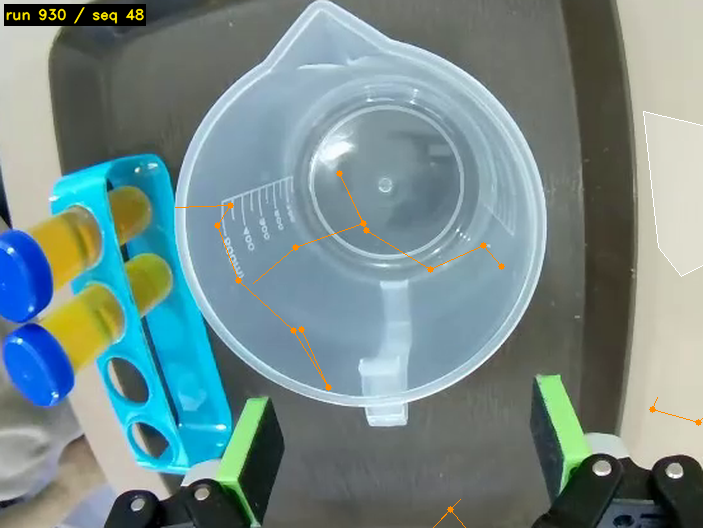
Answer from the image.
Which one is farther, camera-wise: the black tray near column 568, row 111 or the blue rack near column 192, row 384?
the blue rack
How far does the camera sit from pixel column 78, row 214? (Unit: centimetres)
about 18 cm
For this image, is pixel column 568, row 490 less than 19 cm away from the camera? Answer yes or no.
yes
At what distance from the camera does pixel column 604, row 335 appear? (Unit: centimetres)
about 21 cm
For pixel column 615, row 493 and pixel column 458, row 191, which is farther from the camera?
pixel column 458, row 191
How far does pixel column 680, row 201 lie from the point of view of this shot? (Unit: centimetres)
about 20 cm
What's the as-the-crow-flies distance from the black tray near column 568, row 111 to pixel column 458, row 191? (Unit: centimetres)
about 7 cm
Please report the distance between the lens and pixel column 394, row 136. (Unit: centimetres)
about 22 cm
